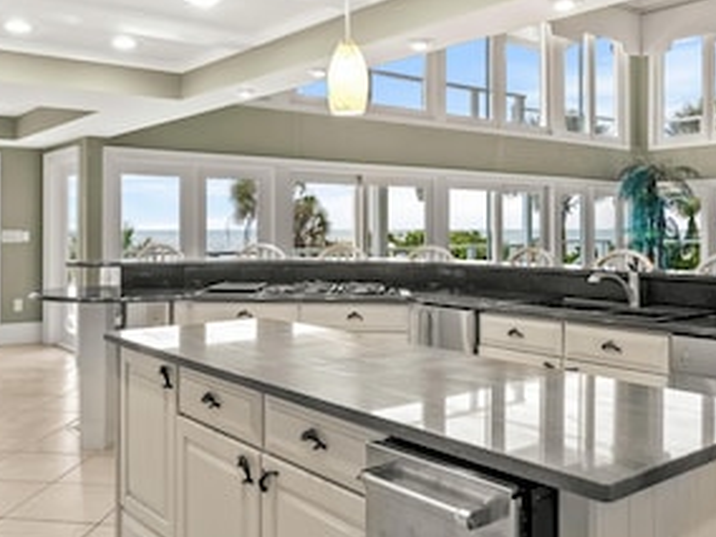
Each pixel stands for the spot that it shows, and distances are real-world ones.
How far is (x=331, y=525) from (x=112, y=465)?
9.64ft

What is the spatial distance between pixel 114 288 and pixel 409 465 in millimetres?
4224

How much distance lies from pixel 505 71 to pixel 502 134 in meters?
0.89

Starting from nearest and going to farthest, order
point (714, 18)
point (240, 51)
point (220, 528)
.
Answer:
point (220, 528), point (240, 51), point (714, 18)

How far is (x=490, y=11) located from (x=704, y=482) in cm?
305

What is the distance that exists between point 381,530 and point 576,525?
0.39 meters

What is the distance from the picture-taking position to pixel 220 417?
227cm

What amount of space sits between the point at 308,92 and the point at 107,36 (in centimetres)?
396

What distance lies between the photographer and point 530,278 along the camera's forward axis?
16.2 ft

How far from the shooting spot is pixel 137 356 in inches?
109

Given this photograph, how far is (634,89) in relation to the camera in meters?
12.9

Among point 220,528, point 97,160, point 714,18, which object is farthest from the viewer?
point 714,18

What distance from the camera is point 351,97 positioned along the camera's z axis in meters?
3.06

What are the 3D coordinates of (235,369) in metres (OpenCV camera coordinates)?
(-0.34, 0.27, 2.22)

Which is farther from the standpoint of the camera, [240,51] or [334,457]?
[240,51]

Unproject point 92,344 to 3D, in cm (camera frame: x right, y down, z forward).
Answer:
(-164, 46, 496)

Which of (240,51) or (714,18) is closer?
(240,51)

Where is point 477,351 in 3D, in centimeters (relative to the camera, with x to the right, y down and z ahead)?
(64, 45, 444)

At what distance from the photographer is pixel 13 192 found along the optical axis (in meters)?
9.18

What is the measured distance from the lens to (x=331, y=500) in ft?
6.08

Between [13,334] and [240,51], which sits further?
[13,334]

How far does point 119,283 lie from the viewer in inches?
215

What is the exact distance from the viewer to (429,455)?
162 cm
